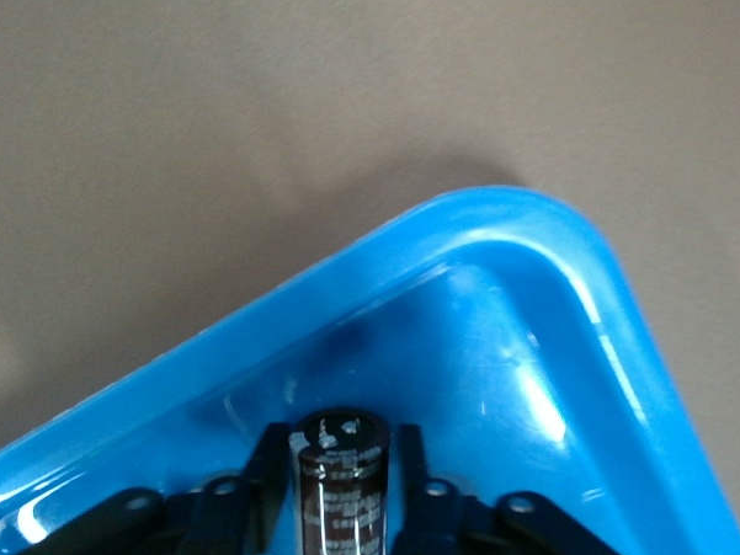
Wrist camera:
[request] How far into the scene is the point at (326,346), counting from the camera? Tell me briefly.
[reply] Roughly 14.7 cm.
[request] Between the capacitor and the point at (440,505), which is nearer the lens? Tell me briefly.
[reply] The point at (440,505), by the look of it.
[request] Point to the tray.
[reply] (553,357)
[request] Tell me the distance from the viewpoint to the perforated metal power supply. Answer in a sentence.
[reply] I can't spot any perforated metal power supply.
